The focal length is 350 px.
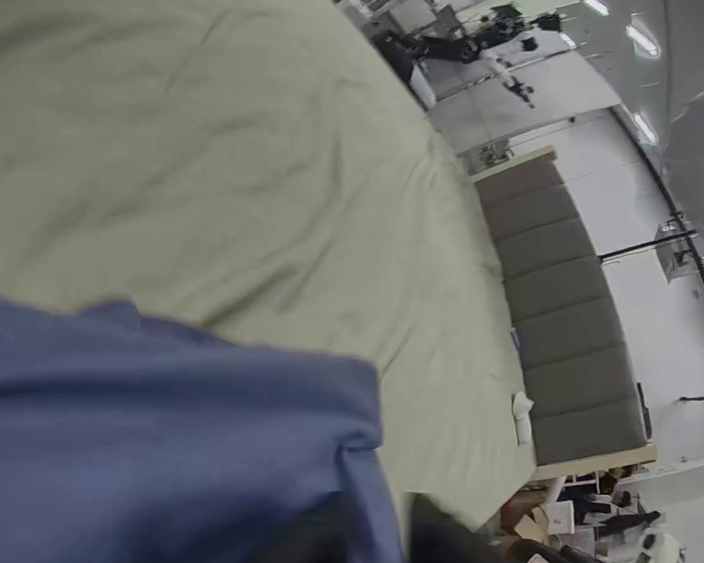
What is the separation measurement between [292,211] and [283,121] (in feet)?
0.362

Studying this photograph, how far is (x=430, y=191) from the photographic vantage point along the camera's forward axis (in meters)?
0.693

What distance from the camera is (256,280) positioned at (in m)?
0.219

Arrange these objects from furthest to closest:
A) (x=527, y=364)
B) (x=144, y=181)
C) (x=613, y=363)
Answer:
(x=527, y=364) > (x=613, y=363) > (x=144, y=181)

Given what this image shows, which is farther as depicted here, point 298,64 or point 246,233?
point 298,64

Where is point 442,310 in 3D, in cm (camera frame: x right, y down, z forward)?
(13.6, 4.2, 50.4)

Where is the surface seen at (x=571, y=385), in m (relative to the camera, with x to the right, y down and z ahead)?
(0.665, 0.292, 0.870)

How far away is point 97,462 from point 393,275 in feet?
1.124

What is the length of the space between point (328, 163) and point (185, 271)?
0.750 feet

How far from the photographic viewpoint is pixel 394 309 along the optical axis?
370mm

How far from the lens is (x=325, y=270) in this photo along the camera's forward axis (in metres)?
0.288

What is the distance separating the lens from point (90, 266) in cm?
13.2

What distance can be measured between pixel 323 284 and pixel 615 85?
9.570 m

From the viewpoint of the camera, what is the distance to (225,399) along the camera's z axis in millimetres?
148

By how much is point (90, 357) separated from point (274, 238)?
15.8 centimetres

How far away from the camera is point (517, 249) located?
1.142 metres

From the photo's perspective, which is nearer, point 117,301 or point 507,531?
point 117,301

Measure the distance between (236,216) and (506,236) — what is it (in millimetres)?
1163

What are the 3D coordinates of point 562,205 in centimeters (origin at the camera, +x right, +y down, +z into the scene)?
(75.0, -31.1, 109.7)

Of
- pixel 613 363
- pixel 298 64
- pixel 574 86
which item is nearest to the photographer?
pixel 298 64

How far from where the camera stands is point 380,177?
475 millimetres

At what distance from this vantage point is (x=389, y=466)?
0.260 meters

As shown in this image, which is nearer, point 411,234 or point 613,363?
point 411,234
